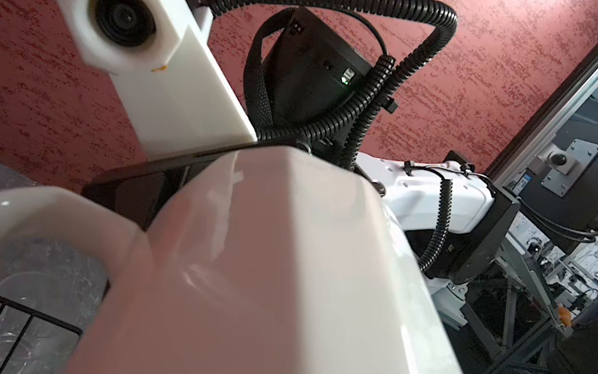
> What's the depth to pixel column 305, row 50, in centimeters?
~21.5cm
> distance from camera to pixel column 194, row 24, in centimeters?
~14.2cm
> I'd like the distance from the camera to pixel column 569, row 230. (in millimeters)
~689mm
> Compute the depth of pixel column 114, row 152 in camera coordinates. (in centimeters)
~72.9cm
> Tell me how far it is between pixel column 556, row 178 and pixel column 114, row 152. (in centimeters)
~90.5cm
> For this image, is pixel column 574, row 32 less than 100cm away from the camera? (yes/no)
yes
